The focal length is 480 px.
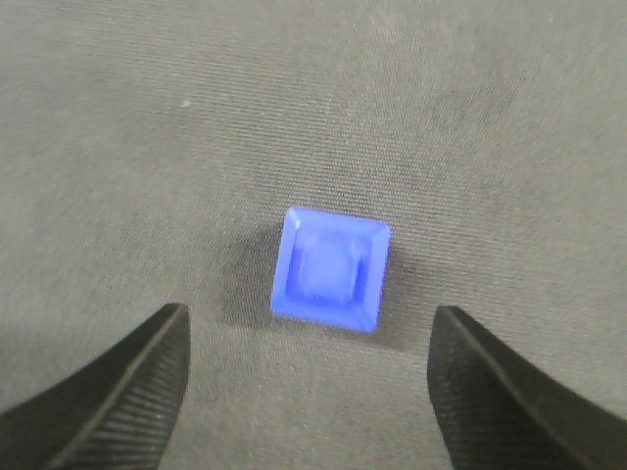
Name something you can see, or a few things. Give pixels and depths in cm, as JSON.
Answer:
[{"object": "small blue block", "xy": [331, 268], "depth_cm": 19.2}]

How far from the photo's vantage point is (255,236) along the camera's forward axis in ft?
0.924

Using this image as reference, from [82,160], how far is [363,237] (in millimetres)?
188

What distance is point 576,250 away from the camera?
269 millimetres

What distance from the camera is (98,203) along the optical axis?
290mm

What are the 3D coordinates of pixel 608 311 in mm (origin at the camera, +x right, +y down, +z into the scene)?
(160, 50, 265)

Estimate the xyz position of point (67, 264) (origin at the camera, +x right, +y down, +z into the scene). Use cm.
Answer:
(-14.5, 2.7, 28.8)

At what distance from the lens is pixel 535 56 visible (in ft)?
0.921

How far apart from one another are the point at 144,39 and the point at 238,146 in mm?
89

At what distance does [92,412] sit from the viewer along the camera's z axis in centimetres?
7.2

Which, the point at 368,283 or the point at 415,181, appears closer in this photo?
the point at 368,283

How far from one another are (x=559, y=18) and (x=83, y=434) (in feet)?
1.026

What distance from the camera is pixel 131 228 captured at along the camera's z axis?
28.7 cm

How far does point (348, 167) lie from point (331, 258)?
100 mm

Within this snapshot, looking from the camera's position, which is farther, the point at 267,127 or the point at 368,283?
the point at 267,127

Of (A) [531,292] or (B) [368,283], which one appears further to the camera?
(A) [531,292]

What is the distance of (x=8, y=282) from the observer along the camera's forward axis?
290mm

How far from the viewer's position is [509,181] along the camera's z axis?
0.275 metres
